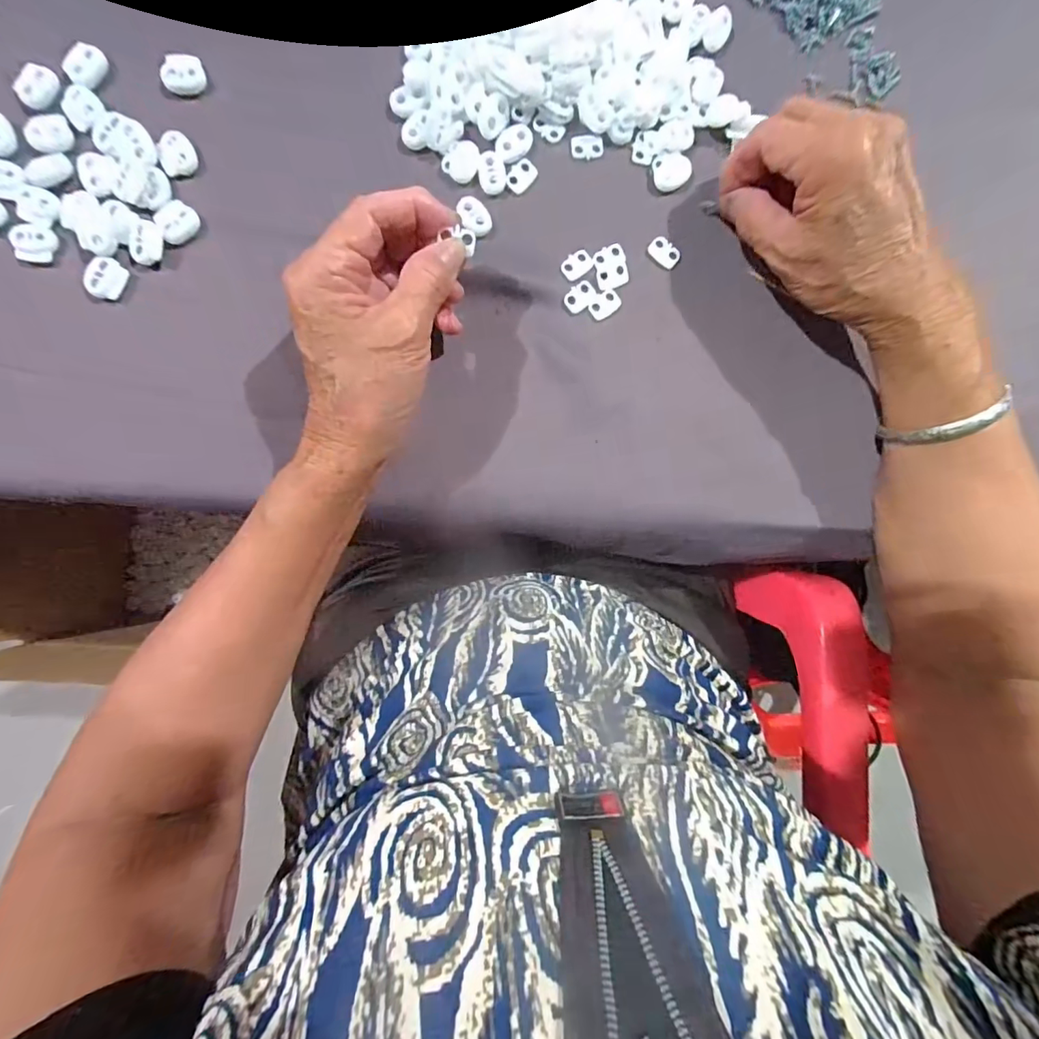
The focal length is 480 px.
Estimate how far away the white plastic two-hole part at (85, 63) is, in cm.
25.3
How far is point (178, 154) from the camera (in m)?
0.26
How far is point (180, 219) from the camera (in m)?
0.26
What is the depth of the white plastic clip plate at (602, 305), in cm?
27.7
